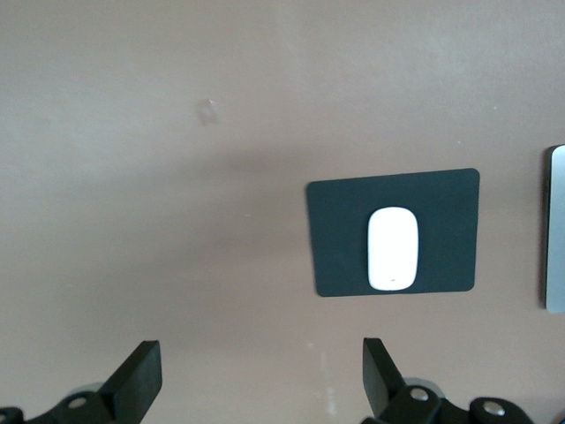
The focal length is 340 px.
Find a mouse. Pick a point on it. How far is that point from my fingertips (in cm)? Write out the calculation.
Where the fingertips would meet: at (263, 345), depth: about 16.4 cm
Mouse: at (393, 238), depth: about 42.9 cm
Ahead = object depth - fingertip depth = 42.9 - 16.4 = 26.5 cm
Right of the fingertips: about 14.6 cm
Down from the fingertips: about -3.3 cm
Straight-line distance = sqrt(ahead^2 + right^2 + down^2) = sqrt(26.5^2 + 14.6^2 + (-3.3)^2) = 30.4 cm
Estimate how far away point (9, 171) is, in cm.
47.4
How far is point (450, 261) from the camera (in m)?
0.435
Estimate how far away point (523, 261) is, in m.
0.423
